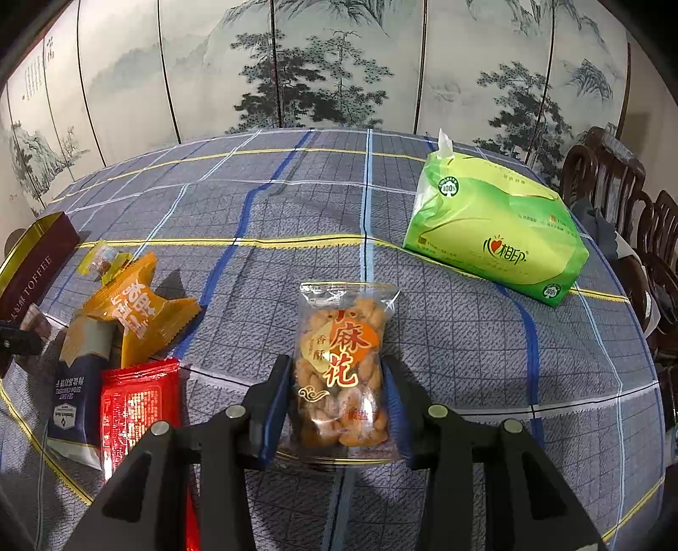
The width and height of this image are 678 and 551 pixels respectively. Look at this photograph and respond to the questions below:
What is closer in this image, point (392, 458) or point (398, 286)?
point (392, 458)

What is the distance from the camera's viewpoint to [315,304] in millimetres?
125

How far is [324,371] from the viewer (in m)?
0.101

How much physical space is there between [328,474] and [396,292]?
0.323 feet

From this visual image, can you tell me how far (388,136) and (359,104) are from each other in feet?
1.726

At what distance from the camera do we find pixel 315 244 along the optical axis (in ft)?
0.597

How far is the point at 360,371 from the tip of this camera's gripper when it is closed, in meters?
0.031

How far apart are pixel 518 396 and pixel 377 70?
953mm

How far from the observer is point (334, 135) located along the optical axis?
37.5 cm

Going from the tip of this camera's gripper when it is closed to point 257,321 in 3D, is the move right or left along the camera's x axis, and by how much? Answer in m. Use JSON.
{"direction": "left", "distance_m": 0.045}

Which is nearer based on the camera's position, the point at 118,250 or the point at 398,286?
the point at 398,286

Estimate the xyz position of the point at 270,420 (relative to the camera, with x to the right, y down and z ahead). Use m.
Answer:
(-0.020, 0.040, 0.073)

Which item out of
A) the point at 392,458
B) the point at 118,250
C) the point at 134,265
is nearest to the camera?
the point at 392,458

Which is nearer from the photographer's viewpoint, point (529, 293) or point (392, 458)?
point (392, 458)

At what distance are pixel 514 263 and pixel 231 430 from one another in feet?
0.569

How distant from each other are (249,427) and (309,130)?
0.466 m

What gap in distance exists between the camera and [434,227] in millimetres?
153

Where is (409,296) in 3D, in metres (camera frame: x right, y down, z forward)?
(0.045, 0.002, 0.151)

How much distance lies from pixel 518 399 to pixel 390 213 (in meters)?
0.176

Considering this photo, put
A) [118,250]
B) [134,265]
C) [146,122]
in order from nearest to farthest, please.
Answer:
[134,265] < [118,250] < [146,122]

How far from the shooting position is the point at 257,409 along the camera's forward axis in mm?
77

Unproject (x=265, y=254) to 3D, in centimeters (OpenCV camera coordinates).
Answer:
(-4.9, -2.8, 18.1)

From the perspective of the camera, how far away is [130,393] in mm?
99

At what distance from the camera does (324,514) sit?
0.265 ft

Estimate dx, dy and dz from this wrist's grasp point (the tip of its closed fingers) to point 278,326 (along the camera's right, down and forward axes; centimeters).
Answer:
(-3.2, -1.8, 1.3)

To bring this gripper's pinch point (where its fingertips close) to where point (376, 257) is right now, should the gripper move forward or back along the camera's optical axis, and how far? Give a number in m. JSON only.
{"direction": "forward", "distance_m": 0.034}

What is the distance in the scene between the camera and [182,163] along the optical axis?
337 mm
